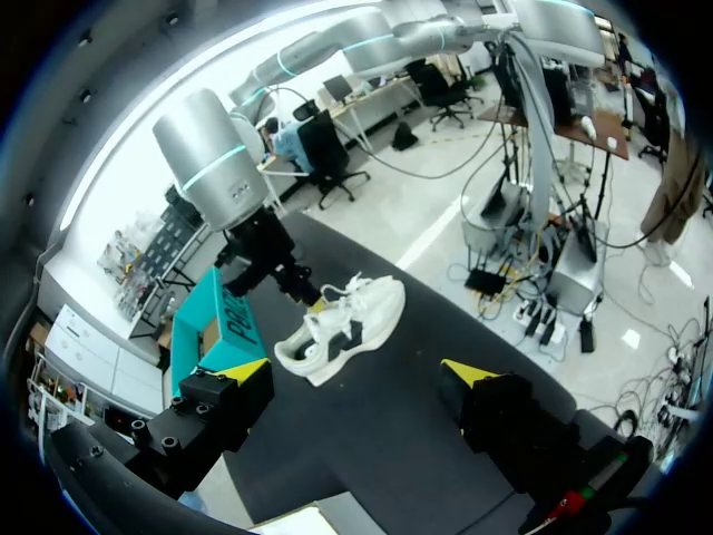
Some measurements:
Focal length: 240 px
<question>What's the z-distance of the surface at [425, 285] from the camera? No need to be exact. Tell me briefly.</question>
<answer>Estimated at 0.49 meters.</answer>
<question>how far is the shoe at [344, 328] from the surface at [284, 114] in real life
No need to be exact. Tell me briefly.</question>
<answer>3.30 meters or so.</answer>
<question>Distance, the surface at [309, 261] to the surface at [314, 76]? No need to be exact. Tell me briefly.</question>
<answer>Roughly 3.34 meters in a straight line.</answer>
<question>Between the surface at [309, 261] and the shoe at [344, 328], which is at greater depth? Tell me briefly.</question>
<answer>The surface at [309, 261] is farther.</answer>
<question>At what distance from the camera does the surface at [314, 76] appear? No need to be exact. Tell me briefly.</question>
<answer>2.48 meters.</answer>
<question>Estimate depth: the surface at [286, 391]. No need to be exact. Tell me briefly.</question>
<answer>Close to 0.48 meters.</answer>
